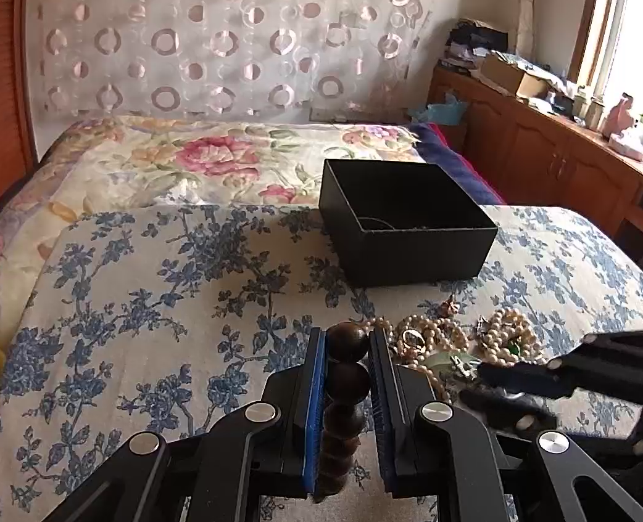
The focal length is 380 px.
Give the depth of the point at (353, 348) relative to the camera. 11 cm.
Can you tell how far the point at (403, 53) is from the camera? 196 cm.
Out of the point at (182, 346) and the point at (202, 18), which one is the farther away? The point at (202, 18).
The point at (155, 122) is how far from the camera? 123 cm.
Estimate the extra distance from the camera to the point at (159, 7) compared with the point at (468, 191). 34 cm.
